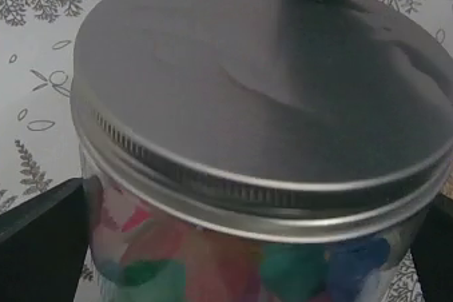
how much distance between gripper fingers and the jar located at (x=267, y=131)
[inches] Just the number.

2.4

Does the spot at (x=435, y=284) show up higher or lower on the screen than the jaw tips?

lower

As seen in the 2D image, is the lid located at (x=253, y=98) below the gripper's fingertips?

no

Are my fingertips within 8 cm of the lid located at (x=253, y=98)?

yes

